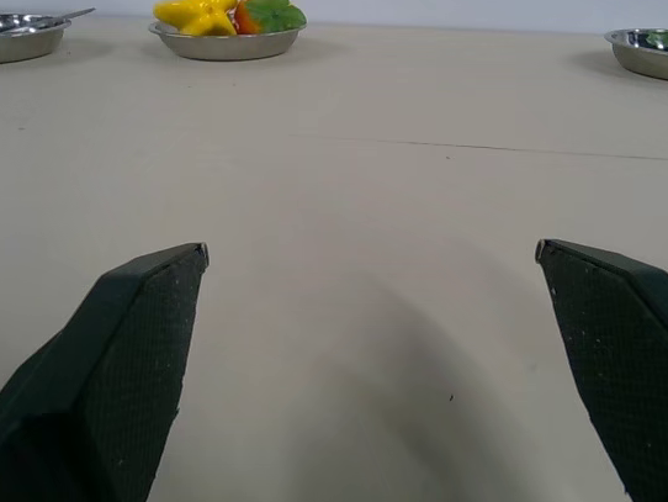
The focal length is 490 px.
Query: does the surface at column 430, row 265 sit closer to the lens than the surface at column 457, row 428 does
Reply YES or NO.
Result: NO
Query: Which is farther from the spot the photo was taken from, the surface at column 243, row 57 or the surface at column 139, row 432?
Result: surface at column 243, row 57
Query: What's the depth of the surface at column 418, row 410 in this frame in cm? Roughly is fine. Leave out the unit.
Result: 12
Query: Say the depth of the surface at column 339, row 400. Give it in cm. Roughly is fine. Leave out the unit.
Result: 13
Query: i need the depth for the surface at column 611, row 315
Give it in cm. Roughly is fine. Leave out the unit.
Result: 8
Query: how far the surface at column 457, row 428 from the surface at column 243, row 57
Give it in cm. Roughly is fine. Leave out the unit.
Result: 40
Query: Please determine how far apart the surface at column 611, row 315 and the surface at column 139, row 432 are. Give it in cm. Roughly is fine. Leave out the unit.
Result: 7
